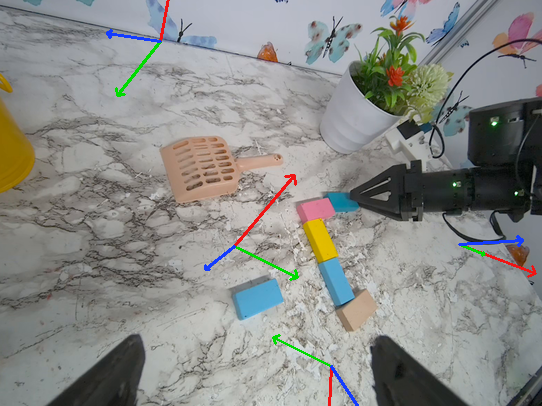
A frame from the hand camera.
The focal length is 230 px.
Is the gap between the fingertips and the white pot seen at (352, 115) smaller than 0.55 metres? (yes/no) Yes
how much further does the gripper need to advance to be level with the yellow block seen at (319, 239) Approximately 0.228 metres
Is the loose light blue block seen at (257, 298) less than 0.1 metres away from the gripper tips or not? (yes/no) No
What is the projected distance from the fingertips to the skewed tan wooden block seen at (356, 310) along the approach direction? Approximately 0.166 metres
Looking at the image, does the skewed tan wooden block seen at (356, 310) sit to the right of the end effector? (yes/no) Yes
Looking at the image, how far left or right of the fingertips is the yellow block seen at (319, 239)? Right: 0.093 metres
